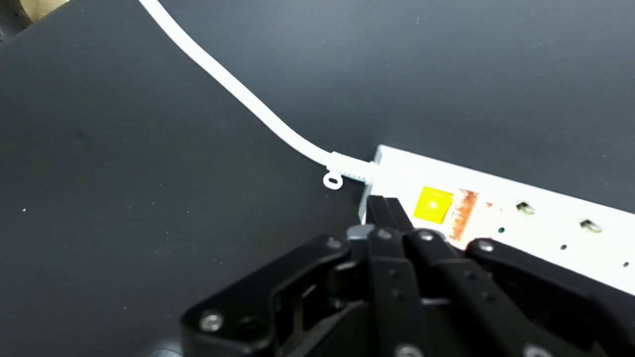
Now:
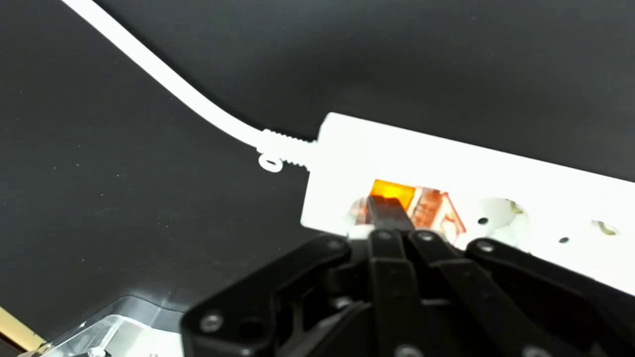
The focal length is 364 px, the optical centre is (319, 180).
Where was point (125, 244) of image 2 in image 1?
[178, 284]
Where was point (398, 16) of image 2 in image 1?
[428, 80]
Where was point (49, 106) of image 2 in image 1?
[148, 150]
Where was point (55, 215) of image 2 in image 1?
[117, 255]
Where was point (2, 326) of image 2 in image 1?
out of view
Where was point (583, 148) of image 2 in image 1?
[567, 173]
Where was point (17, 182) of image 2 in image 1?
[92, 222]
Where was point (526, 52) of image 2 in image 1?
[516, 104]
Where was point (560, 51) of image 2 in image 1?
[538, 103]
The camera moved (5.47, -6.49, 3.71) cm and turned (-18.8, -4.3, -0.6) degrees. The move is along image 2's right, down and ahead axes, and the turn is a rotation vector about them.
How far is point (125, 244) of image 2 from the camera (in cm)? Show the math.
In image 1: (178, 284)
Lens distortion: small
Corrected for the turn = (178, 284) rotated by (18.8, 4.3, 0.6) degrees = (213, 160)
Disparity in x = 213 - 125 = 88 px
Pixels from centre = 213 - 319 = -106 px
Depth = (focal length * move right - pixels from centre * move ahead) / disparity = (364 * 5.47 - (-106) * 3.71) / 88 = (1991.08 - (-393.26)) / 88 = 2384.34 / 88 = 27.1 cm
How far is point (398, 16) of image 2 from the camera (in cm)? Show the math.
In image 1: (428, 80)
Lens distortion: small
Corrected for the turn = (428, 80) rotated by (18.8, 4.3, 0.6) degrees = (482, -71)
Disparity in y = -71 - 16 = -87 px
Pixels from centre = -71 - 180 = -251 px
Depth = (focal length * move down - pixels from centre * move ahead) / disparity = (364 * (-6.49) - (-251) * 3.71) / (-87) = (-2362.36 - (-931.21)) / (-87) = -1431.15 / (-87) = 16.4 cm
